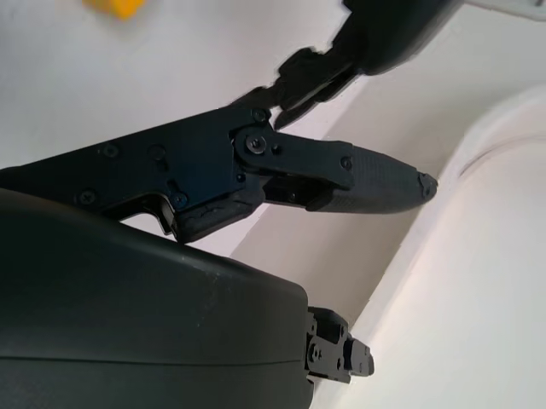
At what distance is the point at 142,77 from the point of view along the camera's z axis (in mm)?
318

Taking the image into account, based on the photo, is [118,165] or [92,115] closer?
[118,165]

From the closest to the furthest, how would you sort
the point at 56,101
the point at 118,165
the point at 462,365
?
1. the point at 118,165
2. the point at 56,101
3. the point at 462,365

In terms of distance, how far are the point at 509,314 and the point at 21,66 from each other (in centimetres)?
77.5

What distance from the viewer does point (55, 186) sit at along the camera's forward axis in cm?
6.9

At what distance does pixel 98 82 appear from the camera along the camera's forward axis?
28.1 cm

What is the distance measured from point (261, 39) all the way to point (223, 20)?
0.283 feet

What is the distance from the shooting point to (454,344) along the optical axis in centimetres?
60.8

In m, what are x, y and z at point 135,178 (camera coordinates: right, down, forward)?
(-0.033, -0.006, 0.076)

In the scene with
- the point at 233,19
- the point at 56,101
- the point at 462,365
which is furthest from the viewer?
the point at 462,365

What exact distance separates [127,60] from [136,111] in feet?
0.166

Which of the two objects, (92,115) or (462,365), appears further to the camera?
(462,365)

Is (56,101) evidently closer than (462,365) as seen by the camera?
Yes

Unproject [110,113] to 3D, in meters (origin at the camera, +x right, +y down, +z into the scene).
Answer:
(-0.156, -0.084, 0.307)

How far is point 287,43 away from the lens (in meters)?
0.503

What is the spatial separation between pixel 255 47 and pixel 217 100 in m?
0.090

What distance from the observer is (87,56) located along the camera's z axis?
26.3cm

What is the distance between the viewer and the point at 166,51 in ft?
1.072

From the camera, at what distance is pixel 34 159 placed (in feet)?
0.877

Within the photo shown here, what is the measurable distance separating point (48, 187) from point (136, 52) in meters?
0.279

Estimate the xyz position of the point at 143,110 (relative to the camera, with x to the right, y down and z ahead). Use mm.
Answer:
(-138, -96, 338)

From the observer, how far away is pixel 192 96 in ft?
1.276

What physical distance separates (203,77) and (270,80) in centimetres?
15.4
